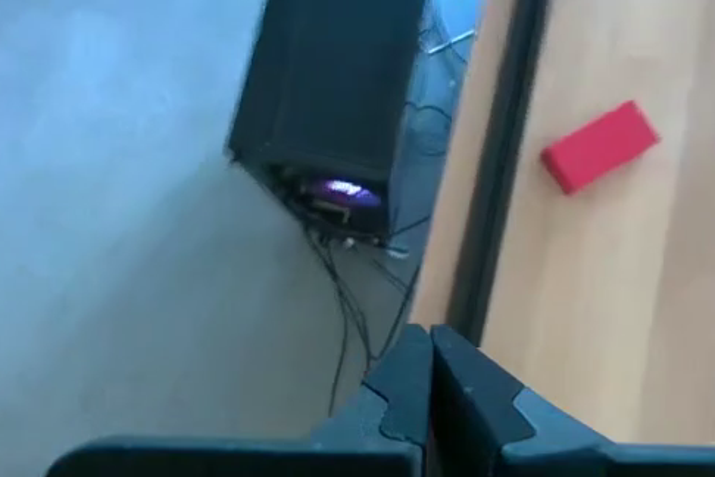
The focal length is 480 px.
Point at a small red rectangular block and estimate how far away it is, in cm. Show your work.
Pixel: (614, 139)
Endpoints: (552, 174), (646, 120)
Size in pixels = √((646 - 552)² + (174 - 120)²) = 108 px
Real size ≈ 6.1 cm
Depth = focal length · real size / size in pixels = 480 · 6.1 / 108 = 27.1 cm
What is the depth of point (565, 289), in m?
0.280
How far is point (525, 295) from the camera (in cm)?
27.9
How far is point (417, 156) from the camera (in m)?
1.090
